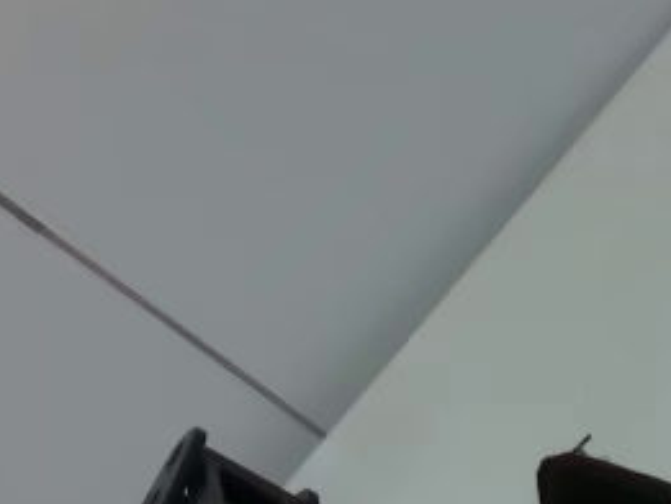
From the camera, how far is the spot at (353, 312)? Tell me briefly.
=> The estimated depth of the spot at (353, 312) from the camera is 29.7 inches.
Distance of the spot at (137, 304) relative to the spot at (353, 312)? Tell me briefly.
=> The distance from the spot at (353, 312) to the spot at (137, 304) is 4.1 inches.
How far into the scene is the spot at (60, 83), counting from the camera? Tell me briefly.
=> From the lens, the spot at (60, 83) is about 26.9 inches away.
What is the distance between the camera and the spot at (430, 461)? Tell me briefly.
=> From the viewpoint of this photo, the spot at (430, 461) is 26.3 inches away.
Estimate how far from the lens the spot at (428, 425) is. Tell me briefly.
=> The spot at (428, 425) is at a depth of 27.1 inches.
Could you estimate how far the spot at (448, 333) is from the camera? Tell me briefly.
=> The distance from the camera to the spot at (448, 333) is 28.5 inches.
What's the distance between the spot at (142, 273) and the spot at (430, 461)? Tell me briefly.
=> Measured point to point, the spot at (142, 273) and the spot at (430, 461) are 6.3 inches apart.
